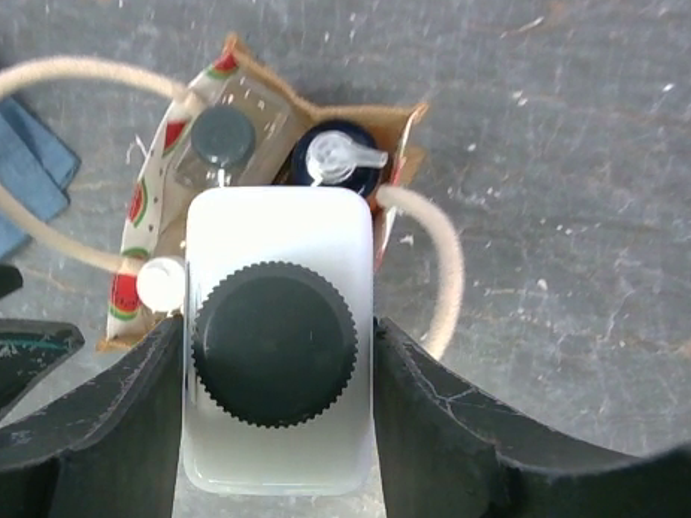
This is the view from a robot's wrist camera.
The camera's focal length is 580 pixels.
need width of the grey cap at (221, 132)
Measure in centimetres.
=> Just about 3.7 cm.
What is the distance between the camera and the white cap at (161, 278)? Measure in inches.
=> The depth is 12.6 in.
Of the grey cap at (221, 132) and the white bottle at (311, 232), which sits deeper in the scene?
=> The grey cap, by depth.
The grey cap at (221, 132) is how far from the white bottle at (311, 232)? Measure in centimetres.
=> About 20.3 cm, straight-line.
